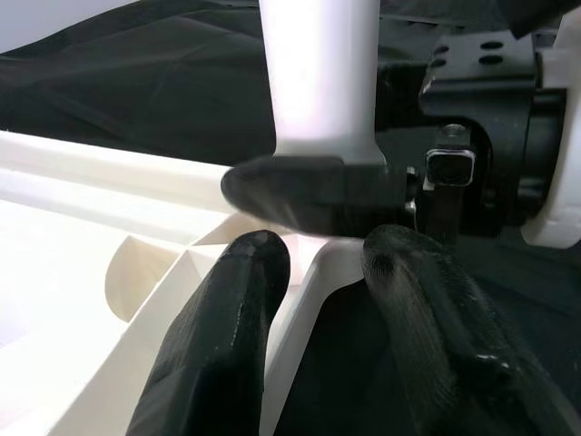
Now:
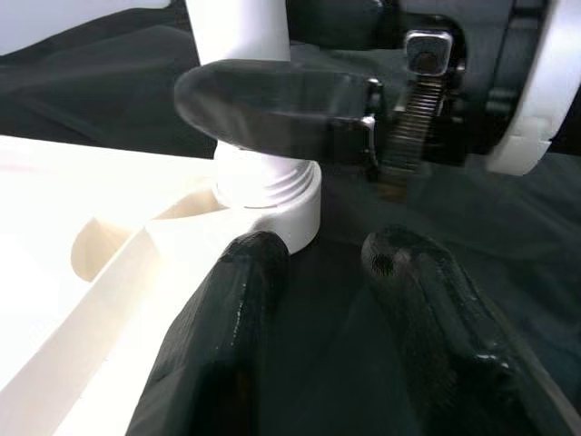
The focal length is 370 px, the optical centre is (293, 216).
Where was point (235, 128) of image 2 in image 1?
moved
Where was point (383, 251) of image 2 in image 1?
on the gripper
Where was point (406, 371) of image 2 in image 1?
on the gripper
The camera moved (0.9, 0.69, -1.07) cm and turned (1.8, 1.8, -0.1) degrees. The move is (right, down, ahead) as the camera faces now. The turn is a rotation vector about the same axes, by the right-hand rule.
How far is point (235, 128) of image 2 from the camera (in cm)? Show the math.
In image 1: it moved, so can't triangulate
Estimated depth ≈ 10.1 cm
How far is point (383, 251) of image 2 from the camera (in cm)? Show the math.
In image 1: it moves with the camera, so can't triangulate
Estimated depth ≈ 8.5 cm
